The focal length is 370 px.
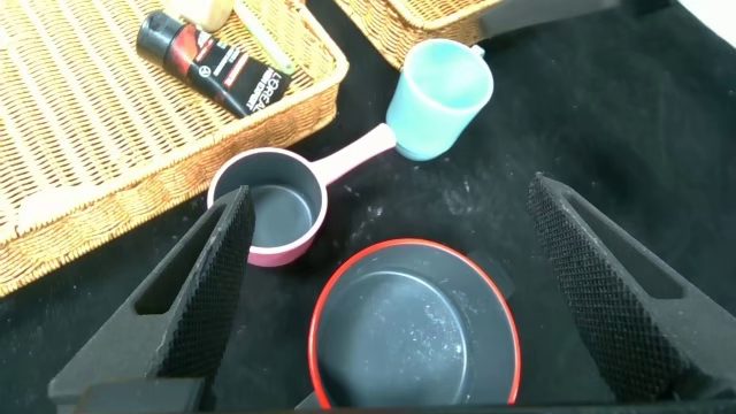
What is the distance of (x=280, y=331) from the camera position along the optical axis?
0.29 metres

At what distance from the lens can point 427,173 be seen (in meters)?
0.38

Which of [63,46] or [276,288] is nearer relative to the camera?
[276,288]

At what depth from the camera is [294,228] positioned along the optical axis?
328 mm

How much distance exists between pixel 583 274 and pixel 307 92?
26.6cm

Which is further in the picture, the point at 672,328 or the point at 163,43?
the point at 163,43

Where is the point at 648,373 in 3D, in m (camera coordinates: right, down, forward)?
(0.058, 0.034, 0.074)

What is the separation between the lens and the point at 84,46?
35.5cm

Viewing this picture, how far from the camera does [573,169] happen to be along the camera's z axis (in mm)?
422

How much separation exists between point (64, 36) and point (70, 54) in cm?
2.3

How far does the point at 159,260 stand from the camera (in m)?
0.30

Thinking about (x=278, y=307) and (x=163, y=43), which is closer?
(x=278, y=307)

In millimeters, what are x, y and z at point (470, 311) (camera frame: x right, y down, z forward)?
(90, 86, 304)

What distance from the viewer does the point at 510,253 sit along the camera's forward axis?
0.36 m

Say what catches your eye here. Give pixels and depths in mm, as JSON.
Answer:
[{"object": "pot", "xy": [415, 334], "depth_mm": 312}, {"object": "saucepan", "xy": [270, 213], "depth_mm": 331}]

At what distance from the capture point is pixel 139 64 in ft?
1.18

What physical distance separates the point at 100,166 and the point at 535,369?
1.344 ft

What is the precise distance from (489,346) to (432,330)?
4.9cm
